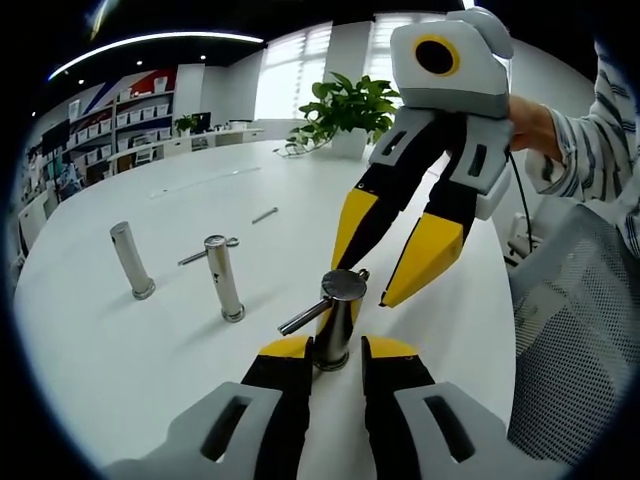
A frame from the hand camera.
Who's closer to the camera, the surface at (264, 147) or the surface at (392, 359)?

It's the surface at (392, 359).

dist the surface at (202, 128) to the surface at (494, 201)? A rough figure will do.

Close to 381 cm.

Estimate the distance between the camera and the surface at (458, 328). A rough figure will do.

Depth: 15 cm.

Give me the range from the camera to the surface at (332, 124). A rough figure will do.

That's 68 cm.

